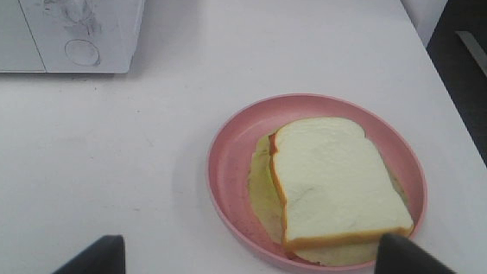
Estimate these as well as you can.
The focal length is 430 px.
For the microwave at 49,16 to reach the location of the pink plate at 233,144, what distances along the camera's left/right, up/down and forward/back are needed? (Unit: m)
0.188 right, then 0.130 down, then 0.006 forward
Is the pink plate at 233,144 down or up from the round button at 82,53 as it appears in the image?
down
Is the width of the round button too great for fingers that open to 0.017 metres? Write 1 for yes and 0 for no.
1
Which is it in the photo: is the pink plate at 233,144 to the left or to the right of the round button?
right
